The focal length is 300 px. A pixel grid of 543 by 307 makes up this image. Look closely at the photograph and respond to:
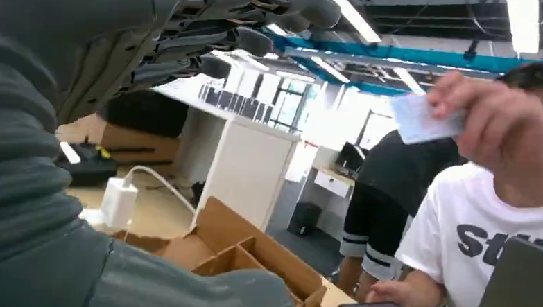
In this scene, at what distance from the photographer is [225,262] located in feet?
1.069

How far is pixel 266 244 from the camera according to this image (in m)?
0.342

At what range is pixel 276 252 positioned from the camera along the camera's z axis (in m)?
0.333

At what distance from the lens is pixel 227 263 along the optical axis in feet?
1.080
